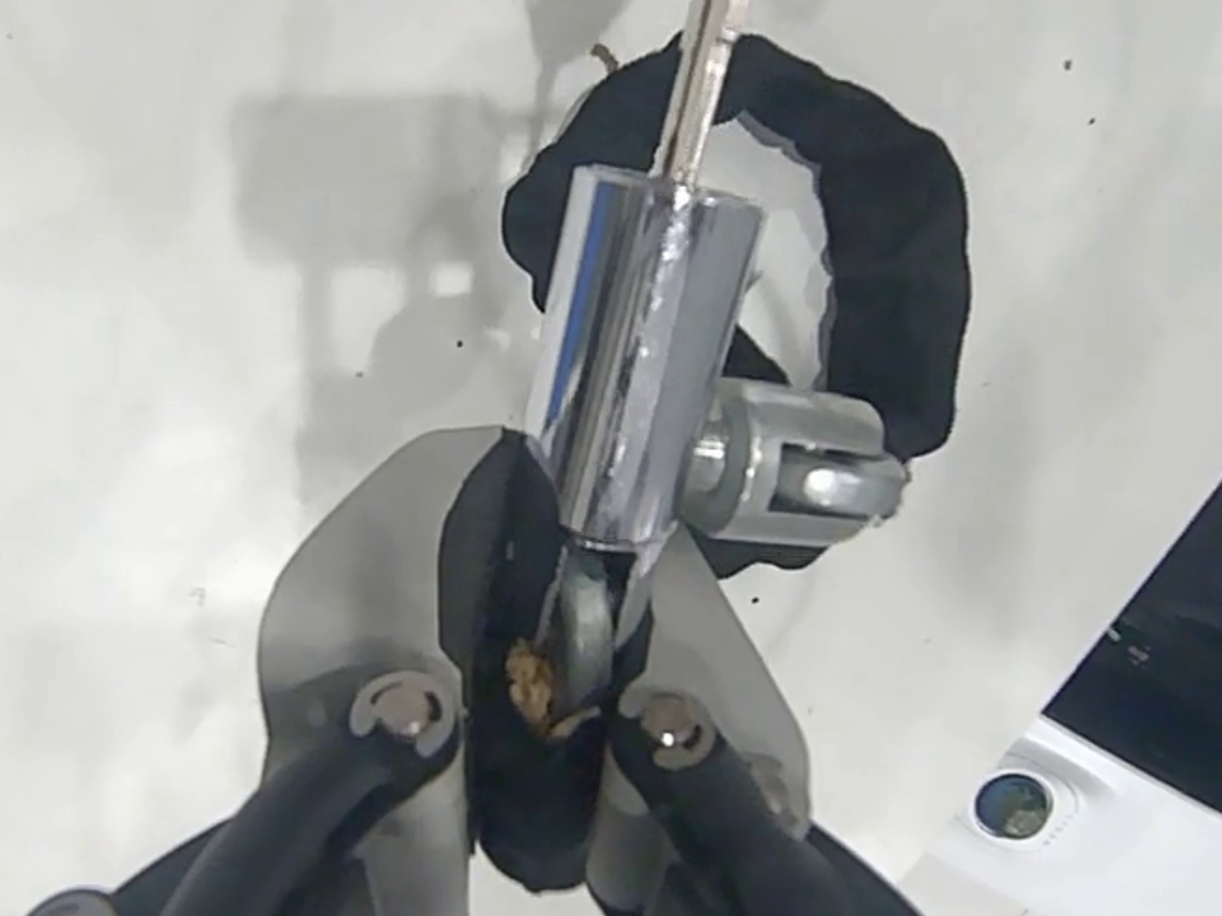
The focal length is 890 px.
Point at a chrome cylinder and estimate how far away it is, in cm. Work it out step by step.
Location: (652, 258)
Edges: (588, 544), (671, 180)
Apparent size = √((671 − 588)² + (544 − 180)²) = 373 px
Real size ≈ 3.5 cm
Depth = focal length × real size ÷ apparent size = 890 × 3.5 ÷ 373 = 8.4 cm
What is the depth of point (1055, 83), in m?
0.216
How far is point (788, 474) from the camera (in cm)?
9.2
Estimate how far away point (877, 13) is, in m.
0.213
